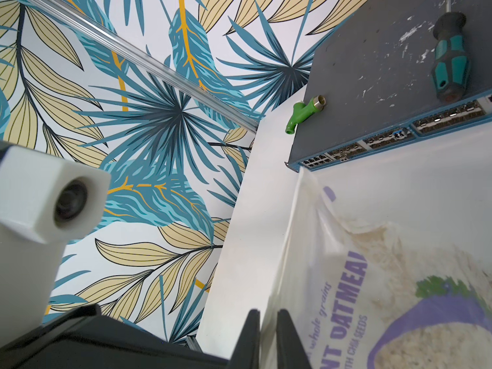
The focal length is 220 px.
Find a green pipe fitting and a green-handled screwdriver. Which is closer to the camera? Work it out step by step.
Green pipe fitting: at (304, 111), depth: about 43.5 cm
Green-handled screwdriver: at (451, 67), depth: about 20.5 cm
Depths: 20.5 < 43.5
Closer: green-handled screwdriver
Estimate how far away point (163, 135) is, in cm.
73.0
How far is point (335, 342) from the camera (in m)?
0.108
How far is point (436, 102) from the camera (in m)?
0.235
